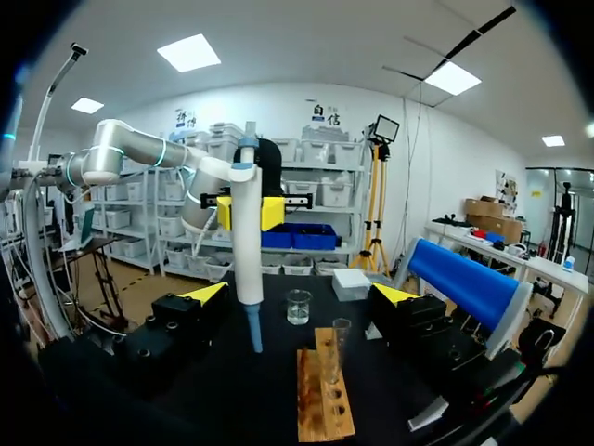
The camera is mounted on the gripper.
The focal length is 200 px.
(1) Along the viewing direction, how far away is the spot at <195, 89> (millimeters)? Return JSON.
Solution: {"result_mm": 2147}
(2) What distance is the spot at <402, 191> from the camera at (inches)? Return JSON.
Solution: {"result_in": 94.9}
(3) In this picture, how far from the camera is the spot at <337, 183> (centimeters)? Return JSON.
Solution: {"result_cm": 174.8}
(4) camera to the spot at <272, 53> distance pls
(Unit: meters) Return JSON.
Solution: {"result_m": 1.560}
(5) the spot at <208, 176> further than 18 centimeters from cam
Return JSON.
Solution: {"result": true}
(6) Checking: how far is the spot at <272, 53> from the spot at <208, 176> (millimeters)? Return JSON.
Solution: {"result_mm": 2074}
